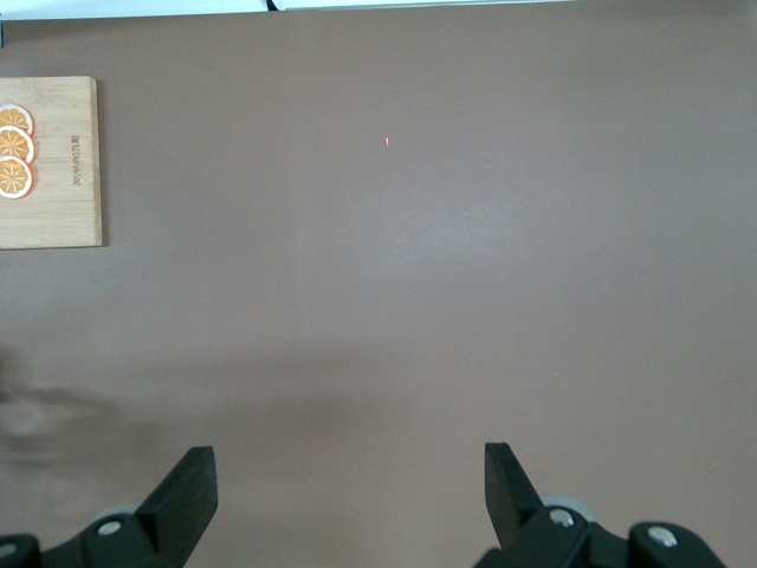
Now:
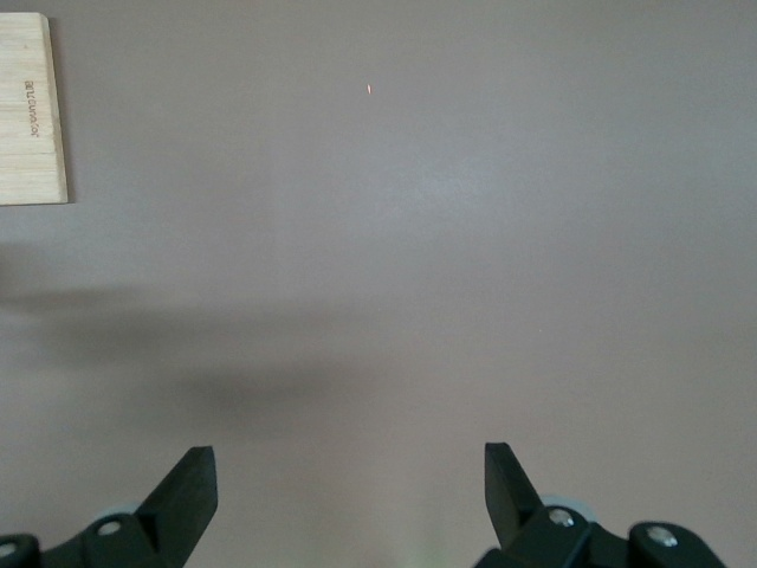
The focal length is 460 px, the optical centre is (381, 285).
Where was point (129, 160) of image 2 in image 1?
[161, 206]
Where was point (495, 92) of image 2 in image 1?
[506, 144]
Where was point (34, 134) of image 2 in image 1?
[76, 183]
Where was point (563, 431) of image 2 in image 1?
[581, 476]
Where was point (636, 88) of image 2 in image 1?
[642, 139]
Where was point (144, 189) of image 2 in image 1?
[174, 234]
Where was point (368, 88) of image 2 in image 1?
[386, 140]
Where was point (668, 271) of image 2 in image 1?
[682, 315]
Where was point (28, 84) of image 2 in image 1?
[74, 138]
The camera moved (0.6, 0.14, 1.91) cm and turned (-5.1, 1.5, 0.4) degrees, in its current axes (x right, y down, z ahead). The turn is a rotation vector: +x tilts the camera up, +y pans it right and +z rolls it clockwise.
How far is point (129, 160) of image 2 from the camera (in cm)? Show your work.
In image 1: (161, 206)
Lens distortion: small
Corrected for the turn = (161, 206) rotated by (5.1, -1.5, -0.4) degrees = (141, 163)
Parallax in x = 141 - 129 = 12 px
Pixels from centre = 141 - 381 = -240 px
Depth = (focal length × move right - pixels from centre × move ahead) / parallax = (460 × 0.6 - (-240) × 1.91) / 12 = (276 - (-458.4)) / 12 = 734.4 / 12 = 61.2 cm
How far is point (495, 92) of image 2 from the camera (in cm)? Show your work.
In image 1: (506, 144)
Lens distortion: small
Corrected for the turn = (506, 144) rotated by (5.1, -1.5, -0.4) degrees = (496, 98)
Parallax in y = 98 - 92 = 6 px, too small to triangulate
Depth ≈ 62.4 cm
